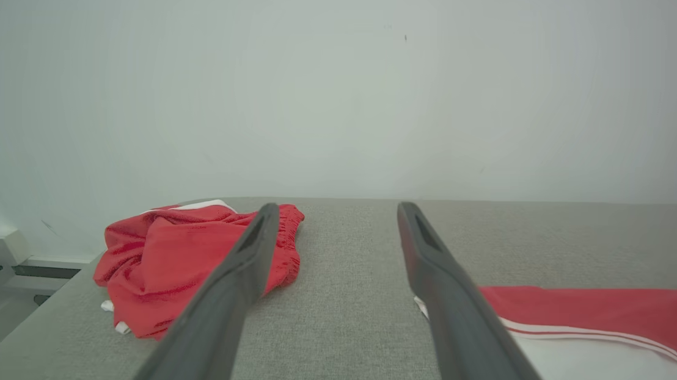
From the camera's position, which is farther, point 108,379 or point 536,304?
point 536,304

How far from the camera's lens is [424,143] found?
0.608 metres

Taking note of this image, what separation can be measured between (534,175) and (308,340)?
1.981 ft

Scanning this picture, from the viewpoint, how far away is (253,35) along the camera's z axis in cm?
54.4

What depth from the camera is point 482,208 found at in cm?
44.8

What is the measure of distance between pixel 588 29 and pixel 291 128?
563 millimetres

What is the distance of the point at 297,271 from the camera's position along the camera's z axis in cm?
29.7

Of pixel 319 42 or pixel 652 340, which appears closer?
pixel 652 340

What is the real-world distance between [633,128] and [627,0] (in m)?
0.237

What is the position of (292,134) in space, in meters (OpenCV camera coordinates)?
(-0.092, -0.112, 0.609)

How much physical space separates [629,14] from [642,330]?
22.87 inches

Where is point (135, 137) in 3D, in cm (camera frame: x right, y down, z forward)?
(-43.0, -11.2, 62.4)

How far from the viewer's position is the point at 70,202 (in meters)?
0.692

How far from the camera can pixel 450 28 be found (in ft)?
1.740

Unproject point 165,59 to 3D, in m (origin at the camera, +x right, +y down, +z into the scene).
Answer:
(-0.327, -0.248, 0.565)

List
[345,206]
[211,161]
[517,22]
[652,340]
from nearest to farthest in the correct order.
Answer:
1. [652,340]
2. [345,206]
3. [517,22]
4. [211,161]

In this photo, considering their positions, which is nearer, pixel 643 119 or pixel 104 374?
pixel 104 374

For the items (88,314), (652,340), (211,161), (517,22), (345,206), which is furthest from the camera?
(211,161)

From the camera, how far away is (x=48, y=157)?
2.134 ft

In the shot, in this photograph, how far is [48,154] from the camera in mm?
647

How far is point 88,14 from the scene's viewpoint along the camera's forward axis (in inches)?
21.22

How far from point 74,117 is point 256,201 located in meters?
0.473

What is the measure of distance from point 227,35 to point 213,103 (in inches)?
5.05
